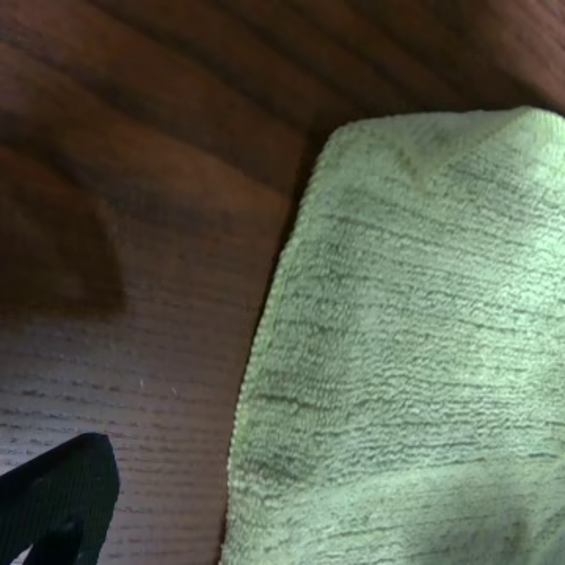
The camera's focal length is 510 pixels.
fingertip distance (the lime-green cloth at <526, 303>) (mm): 102
